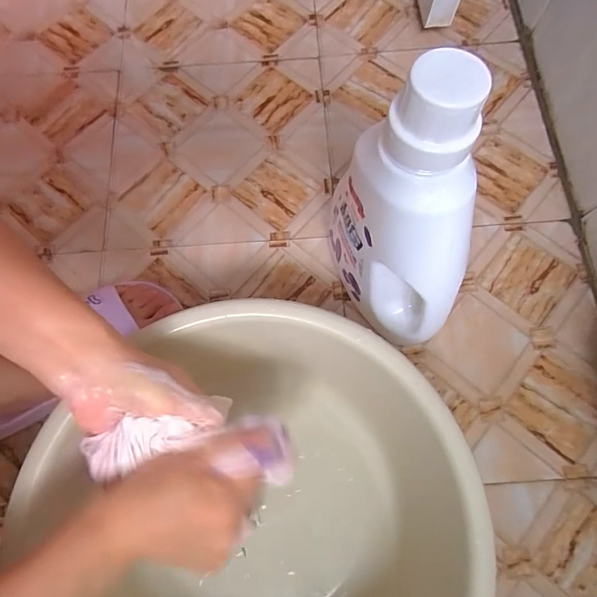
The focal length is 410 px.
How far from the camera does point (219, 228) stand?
0.533 meters

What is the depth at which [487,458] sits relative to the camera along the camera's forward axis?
0.441m

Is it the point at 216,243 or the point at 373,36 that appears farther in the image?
the point at 373,36

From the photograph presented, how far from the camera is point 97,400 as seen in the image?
0.284m

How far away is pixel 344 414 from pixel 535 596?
24.8cm

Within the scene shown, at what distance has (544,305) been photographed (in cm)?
48.8

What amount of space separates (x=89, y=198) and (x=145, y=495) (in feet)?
1.370

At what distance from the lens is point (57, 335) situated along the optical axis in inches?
10.92

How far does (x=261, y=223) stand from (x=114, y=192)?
203mm

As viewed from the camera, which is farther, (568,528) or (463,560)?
(568,528)

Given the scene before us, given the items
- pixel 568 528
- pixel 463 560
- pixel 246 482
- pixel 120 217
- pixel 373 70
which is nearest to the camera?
pixel 246 482

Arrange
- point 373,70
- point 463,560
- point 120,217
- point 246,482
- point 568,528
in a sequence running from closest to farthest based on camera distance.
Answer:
point 246,482 → point 463,560 → point 568,528 → point 120,217 → point 373,70

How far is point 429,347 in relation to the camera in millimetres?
482

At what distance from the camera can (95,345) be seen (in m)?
0.283

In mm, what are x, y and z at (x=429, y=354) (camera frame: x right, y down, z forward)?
(153, 65, 478)

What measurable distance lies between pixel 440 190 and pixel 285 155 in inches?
13.11

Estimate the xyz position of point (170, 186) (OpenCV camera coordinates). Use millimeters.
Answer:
(-173, -151, 553)

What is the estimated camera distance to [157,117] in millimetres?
587

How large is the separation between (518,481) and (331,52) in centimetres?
61.3

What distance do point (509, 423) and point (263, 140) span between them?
467mm

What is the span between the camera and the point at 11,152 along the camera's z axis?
22.58 inches

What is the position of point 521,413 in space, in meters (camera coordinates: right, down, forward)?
(0.245, 0.126, 0.453)
